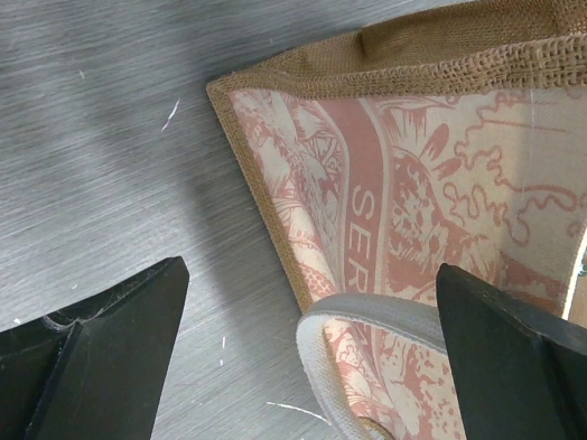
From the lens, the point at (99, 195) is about 11.1 inches away.
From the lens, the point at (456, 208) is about 5.9 inches away.
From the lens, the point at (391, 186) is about 7.4 inches away.
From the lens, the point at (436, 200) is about 6.3 inches away.
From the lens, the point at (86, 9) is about 10.2 inches away.
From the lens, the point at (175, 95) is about 11.5 inches away.
